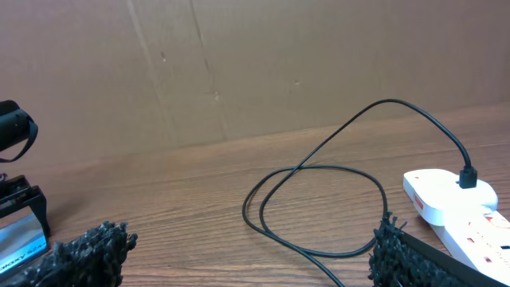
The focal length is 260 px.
What's the sideways correction so the jaws line up with the connector? I need it in cm. No need to be exact. Use signs: + is left.

-22

How far must I push the gripper forward so the fingertips line up with the connector? I need it in cm. No need to be exact.

16

